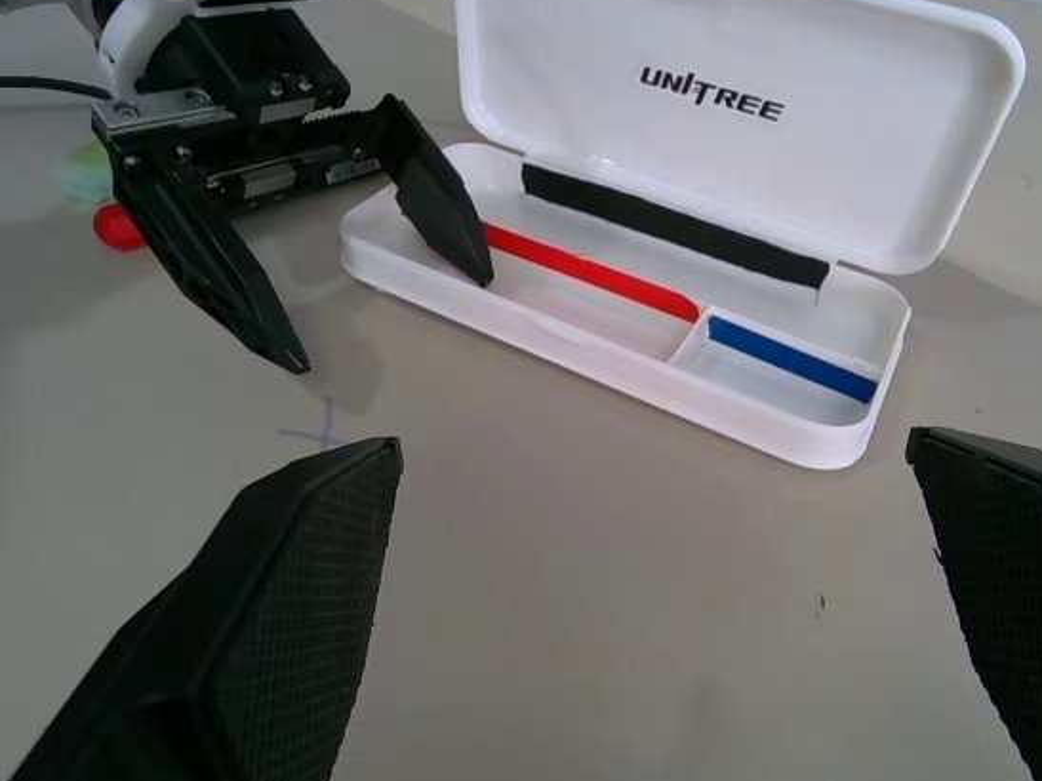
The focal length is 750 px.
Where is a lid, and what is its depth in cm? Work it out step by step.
Position in the image: (814, 113)
Opposite edges: (457, 26), (986, 157)
Apparent size = √((986 − 457)² + (157 − 26)²) = 545 px
Real size ≈ 20.4 cm
Distance = focal length × real size / apparent size = 750 × 20.4 / 545 = 28.1 cm
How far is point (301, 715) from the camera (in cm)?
6.9
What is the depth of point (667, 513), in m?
0.21
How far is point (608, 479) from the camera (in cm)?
22.1
